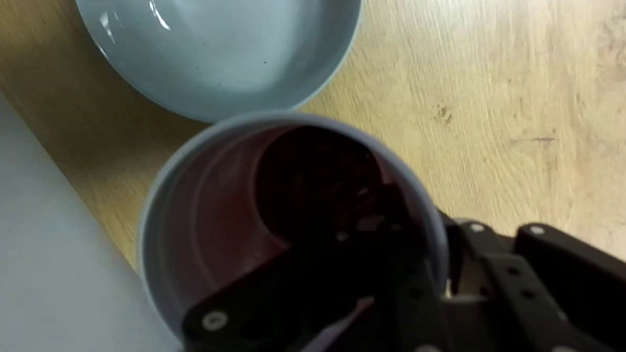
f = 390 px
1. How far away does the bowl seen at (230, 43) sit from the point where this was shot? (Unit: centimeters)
The camera is 30.5 centimeters from the bowl seen at (230, 43).
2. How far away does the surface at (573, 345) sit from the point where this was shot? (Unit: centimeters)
The camera is 7.2 centimeters from the surface at (573, 345).
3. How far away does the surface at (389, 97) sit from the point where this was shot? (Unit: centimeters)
The camera is 33.7 centimeters from the surface at (389, 97).
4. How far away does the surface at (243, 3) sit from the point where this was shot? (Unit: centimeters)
The camera is 29.4 centimeters from the surface at (243, 3).
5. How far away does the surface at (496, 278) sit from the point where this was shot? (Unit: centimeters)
The camera is 9.4 centimeters from the surface at (496, 278).
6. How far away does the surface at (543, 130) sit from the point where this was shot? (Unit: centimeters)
The camera is 36.1 centimeters from the surface at (543, 130).
